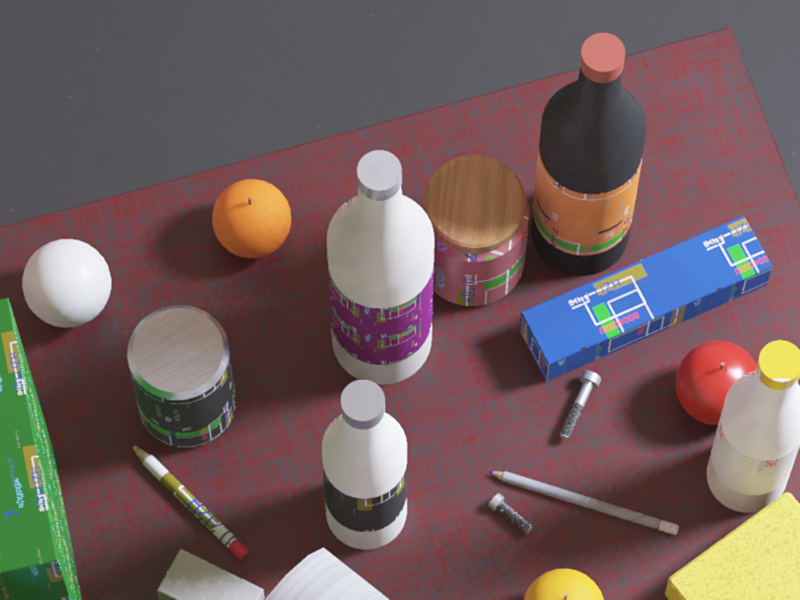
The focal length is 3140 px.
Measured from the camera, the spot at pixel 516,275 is 239 cm away.
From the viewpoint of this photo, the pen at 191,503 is 234 cm away.
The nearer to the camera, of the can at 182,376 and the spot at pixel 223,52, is the can at 182,376.
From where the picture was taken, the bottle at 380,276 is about 221 cm away.
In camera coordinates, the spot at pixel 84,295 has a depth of 235 cm.
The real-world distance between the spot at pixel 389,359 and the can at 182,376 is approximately 16 cm.
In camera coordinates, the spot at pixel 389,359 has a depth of 234 cm.
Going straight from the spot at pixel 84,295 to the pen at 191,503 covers 18 cm.
